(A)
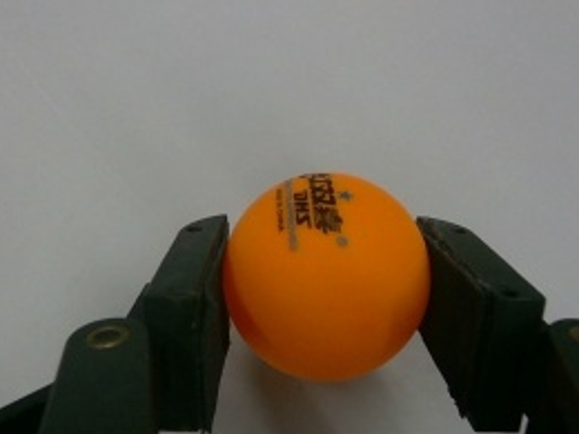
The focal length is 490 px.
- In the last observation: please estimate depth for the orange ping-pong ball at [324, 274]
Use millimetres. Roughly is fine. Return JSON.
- {"answer_mm": 64}
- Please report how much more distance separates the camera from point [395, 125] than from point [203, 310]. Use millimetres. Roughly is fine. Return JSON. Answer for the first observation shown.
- {"answer_mm": 90}
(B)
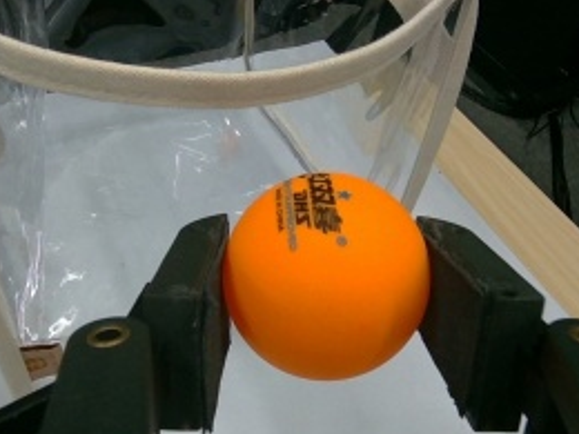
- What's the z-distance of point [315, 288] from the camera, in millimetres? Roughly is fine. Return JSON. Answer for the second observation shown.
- {"answer_mm": 68}
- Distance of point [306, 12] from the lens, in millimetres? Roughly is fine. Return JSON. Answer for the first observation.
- {"answer_mm": 172}
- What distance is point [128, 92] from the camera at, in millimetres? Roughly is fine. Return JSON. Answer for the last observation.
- {"answer_mm": 116}
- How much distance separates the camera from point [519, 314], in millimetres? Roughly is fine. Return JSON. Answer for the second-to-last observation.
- {"answer_mm": 66}
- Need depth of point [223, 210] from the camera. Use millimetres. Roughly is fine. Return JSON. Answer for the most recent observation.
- {"answer_mm": 362}
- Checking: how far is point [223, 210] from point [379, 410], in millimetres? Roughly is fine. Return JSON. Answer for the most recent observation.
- {"answer_mm": 175}
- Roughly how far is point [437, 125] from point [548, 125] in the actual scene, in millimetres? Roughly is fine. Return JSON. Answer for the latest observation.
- {"answer_mm": 1525}
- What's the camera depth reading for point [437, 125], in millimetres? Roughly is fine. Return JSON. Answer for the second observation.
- {"answer_mm": 252}
